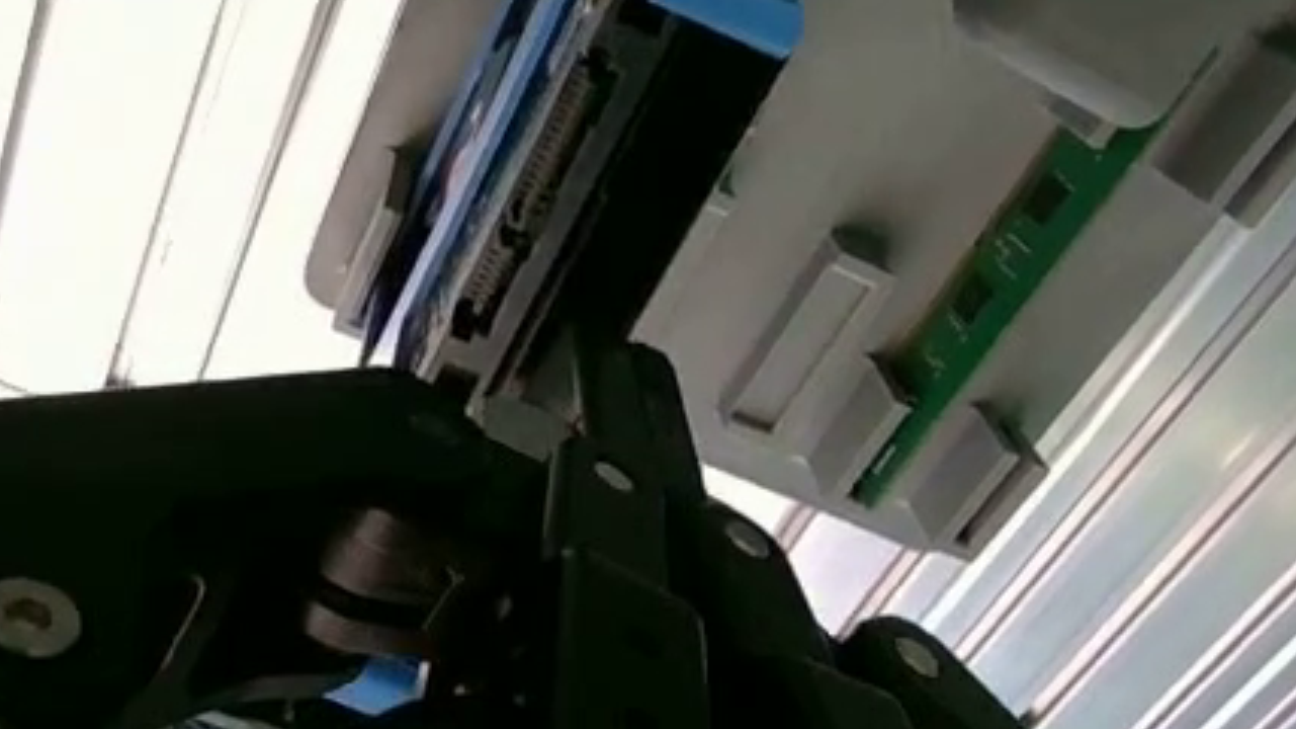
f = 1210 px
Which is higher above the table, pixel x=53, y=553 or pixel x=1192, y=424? Of pixel x=53, y=553 and pixel x=1192, y=424, pixel x=53, y=553 is higher.
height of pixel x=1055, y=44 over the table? Measured up from the table, pixel x=1055, y=44 is at 5.7in.
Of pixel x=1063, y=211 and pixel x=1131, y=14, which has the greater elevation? Of pixel x=1063, y=211 and pixel x=1131, y=14, pixel x=1131, y=14 is higher.
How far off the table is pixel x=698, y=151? Measured up from the table, pixel x=698, y=151 is at 6.0in.
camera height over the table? The lens's height over the table is 11.7in.
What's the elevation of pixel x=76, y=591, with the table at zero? Measured up from the table, pixel x=76, y=591 is at 9.2in.
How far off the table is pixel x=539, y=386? Pixel x=539, y=386 is 6.2in above the table.
